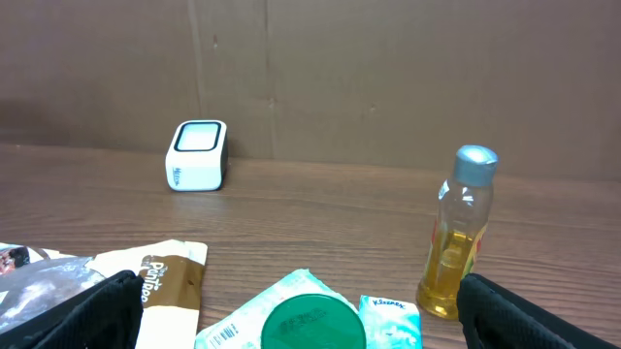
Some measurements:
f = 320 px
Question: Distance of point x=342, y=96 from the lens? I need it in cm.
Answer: 58.0 cm.

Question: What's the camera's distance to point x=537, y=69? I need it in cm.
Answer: Close to 50.9 cm.

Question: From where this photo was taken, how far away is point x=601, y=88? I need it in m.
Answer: 0.507 m, roughly.

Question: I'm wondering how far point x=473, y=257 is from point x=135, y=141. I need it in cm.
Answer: Around 69.4 cm.

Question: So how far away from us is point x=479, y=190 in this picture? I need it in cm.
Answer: Approximately 25.7 cm.

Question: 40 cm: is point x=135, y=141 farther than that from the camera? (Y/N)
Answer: Y

